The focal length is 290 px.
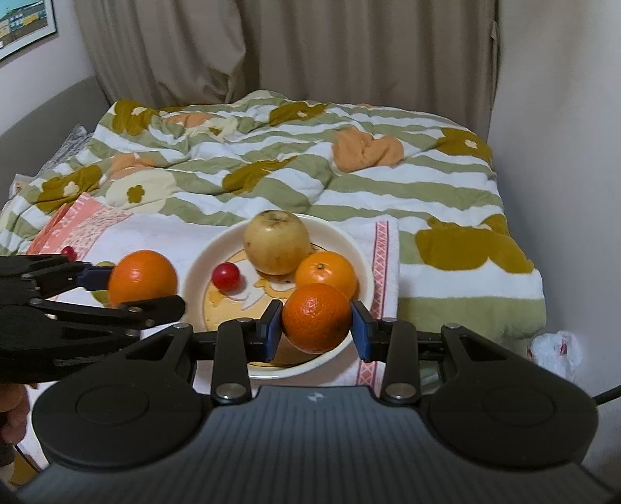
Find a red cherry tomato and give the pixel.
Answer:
(226, 276)

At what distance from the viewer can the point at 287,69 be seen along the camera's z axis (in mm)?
1212

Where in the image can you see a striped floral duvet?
(291, 166)

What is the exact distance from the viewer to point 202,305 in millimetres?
296

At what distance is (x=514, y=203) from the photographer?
83.2cm

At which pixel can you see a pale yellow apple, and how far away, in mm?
[276, 242], 289 mm

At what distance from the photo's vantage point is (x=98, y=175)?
88.2 cm

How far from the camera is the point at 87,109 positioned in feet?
3.859

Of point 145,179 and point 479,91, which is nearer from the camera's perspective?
point 145,179

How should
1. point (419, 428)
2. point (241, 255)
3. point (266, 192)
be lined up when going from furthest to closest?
1. point (266, 192)
2. point (241, 255)
3. point (419, 428)

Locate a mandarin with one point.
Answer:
(326, 273)

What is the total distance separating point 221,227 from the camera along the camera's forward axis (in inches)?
17.27

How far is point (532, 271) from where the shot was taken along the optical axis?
0.390 metres

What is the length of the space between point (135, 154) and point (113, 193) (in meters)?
0.215

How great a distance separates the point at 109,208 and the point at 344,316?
23.06 inches

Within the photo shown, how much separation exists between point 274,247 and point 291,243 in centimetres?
1.8

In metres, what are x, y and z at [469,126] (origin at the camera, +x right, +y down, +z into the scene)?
(0.730, -0.530, 1.156)

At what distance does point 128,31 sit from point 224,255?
1.587m

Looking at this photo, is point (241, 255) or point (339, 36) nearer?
point (241, 255)

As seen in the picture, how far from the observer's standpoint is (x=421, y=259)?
475mm

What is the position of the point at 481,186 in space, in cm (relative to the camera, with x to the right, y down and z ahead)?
(44.5, -14.1, 67.7)
